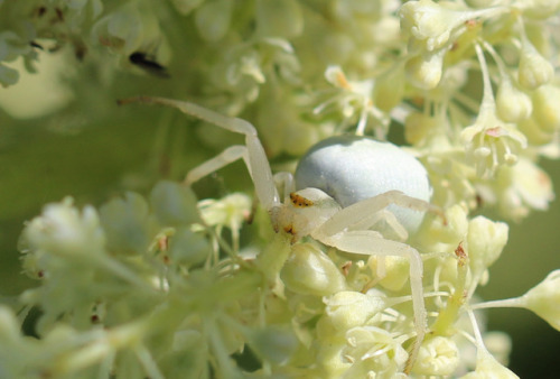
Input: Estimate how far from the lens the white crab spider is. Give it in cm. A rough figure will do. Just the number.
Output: 7
